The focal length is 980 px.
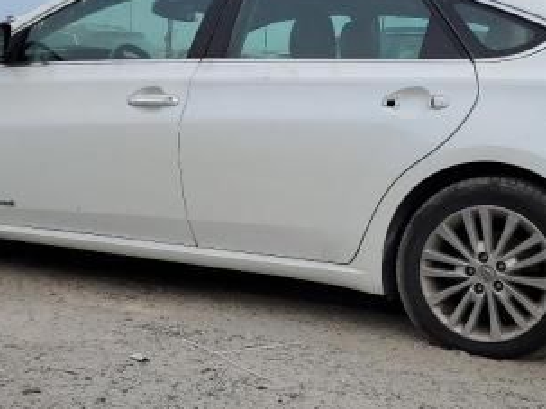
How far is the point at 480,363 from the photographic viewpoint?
12.7 feet

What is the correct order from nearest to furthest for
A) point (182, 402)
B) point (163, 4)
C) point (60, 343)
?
point (182, 402) → point (60, 343) → point (163, 4)

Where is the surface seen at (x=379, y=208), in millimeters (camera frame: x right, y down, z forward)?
(447, 15, 4081)

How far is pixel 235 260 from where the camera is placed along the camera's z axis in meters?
4.50

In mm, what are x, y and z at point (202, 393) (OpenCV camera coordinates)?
(-253, 683, 3503)

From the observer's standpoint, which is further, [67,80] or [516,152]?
[67,80]

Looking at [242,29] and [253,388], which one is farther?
[242,29]

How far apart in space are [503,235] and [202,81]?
1564 millimetres

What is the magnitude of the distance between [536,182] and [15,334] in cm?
224

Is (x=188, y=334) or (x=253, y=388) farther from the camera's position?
(x=188, y=334)

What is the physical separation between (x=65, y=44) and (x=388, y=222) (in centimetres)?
200

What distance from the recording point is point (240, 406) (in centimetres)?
339

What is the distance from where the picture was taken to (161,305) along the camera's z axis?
184 inches

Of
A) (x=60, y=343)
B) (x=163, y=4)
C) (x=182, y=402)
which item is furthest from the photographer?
(x=163, y=4)

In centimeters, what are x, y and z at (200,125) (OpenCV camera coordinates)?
(-32, -36, 445)

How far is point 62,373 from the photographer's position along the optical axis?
3667 mm

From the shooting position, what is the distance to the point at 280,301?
482cm

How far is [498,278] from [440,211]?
36 centimetres

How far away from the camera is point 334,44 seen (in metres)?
4.33

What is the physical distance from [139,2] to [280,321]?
1.72m

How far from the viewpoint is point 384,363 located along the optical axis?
3.89 meters

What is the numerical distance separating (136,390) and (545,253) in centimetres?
166

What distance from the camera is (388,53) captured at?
4.19 meters
